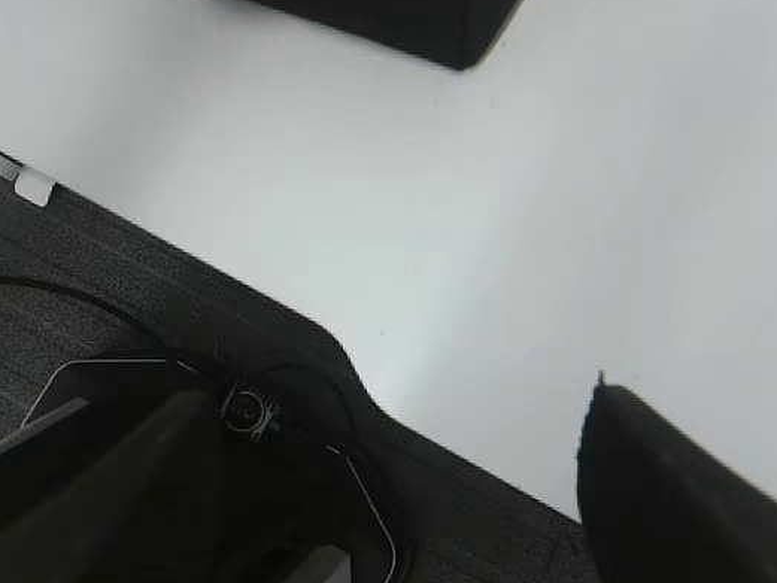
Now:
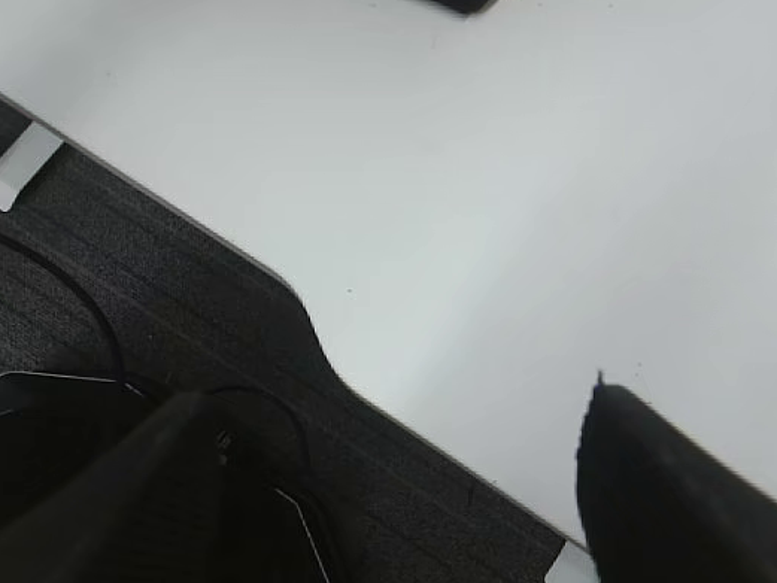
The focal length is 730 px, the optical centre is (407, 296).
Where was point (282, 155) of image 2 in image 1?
[311, 222]
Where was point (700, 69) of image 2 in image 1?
[681, 105]
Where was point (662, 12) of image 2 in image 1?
[644, 50]
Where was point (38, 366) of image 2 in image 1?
[94, 349]
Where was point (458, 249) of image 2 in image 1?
[473, 297]
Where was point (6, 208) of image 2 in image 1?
[43, 203]
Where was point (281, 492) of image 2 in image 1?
[331, 447]
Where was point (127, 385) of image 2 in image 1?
[180, 362]
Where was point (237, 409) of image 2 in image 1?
[283, 374]
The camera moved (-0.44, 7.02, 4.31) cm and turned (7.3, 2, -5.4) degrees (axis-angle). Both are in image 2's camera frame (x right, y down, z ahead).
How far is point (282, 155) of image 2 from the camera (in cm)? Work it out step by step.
Same point in image 1: (311, 222)
Lens distortion: small
Corrected for the turn = (311, 222) rotated by (-7.3, -2, 5.4) degrees = (289, 305)
Disparity in y = 305 - 155 = 150 px
Pixels from centre = 305 - 296 = 9 px
Depth = (focal length · move down - pixels from centre · move ahead) / disparity = (730 · 7.02 - 9 · 4.31) / 150 = (5124.6 - 38.79) / 150 = 5085.81 / 150 = 33.9 cm
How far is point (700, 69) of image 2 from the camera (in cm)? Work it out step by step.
Same point in image 1: (681, 105)
Lens distortion: small
Corrected for the turn = (681, 105) rotated by (-7.3, -2, 5.4) degrees = (658, 228)
Disparity in y = 228 - 69 = 159 px
Pixels from centre = 228 - 296 = -68 px
Depth = (focal length · move down - pixels from centre · move ahead) / disparity = (730 · 7.02 - (-68) · 4.31) / 159 = (5124.6 - (-293.08)) / 159 = 5417.68 / 159 = 34.1 cm
